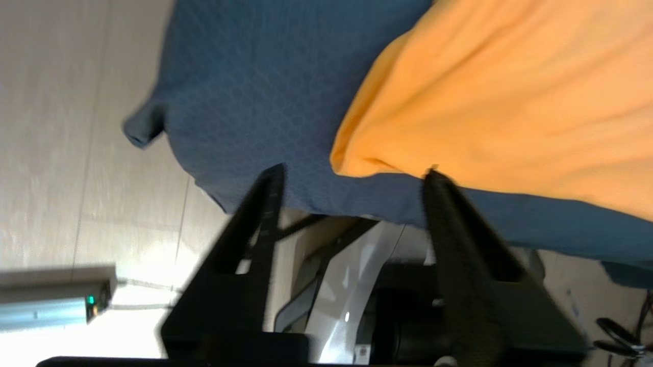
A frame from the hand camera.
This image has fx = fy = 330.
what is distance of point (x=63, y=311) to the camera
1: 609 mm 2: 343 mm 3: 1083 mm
1
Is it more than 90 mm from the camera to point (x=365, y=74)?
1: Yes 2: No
1
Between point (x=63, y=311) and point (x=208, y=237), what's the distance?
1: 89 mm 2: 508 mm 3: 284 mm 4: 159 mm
3
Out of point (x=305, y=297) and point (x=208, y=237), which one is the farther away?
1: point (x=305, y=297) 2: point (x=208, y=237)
2
